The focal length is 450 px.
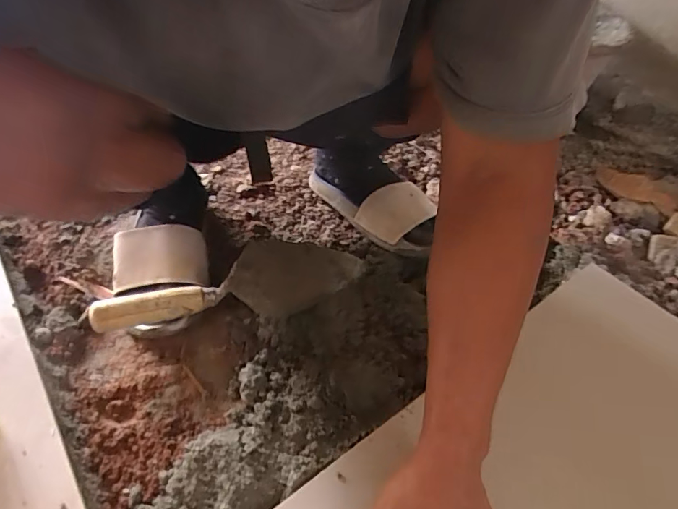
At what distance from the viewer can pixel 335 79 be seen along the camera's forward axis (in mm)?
298

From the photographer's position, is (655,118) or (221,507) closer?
(221,507)

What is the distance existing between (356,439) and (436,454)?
0.123 metres

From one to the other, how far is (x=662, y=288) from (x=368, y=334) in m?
0.409

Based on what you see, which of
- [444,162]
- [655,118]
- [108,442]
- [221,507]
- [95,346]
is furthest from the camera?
[655,118]

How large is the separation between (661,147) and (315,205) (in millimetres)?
582

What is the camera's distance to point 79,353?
1.658 feet

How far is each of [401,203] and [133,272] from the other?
353 millimetres

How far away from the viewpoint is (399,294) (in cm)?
54.9

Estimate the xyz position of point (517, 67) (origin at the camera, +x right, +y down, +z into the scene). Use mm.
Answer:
(100, -105, 254)

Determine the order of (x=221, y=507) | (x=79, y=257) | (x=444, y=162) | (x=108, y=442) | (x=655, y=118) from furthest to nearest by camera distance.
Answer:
(x=655, y=118) > (x=79, y=257) > (x=108, y=442) > (x=221, y=507) > (x=444, y=162)

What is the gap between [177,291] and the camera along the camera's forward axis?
0.492 metres

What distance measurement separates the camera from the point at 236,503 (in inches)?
15.04

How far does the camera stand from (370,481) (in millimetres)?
391

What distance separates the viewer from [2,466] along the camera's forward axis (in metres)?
0.398

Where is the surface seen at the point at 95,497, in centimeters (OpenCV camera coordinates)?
(-21.6, 21.5, 40.2)

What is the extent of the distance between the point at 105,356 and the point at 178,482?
0.184m

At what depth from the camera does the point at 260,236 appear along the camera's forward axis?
2.074 ft

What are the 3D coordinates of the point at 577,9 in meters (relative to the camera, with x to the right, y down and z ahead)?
(0.126, -0.130, 0.241)

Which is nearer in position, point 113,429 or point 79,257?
point 113,429

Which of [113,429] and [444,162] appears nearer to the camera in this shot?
[444,162]

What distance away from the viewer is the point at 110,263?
23.28 inches

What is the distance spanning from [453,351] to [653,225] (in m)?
0.547
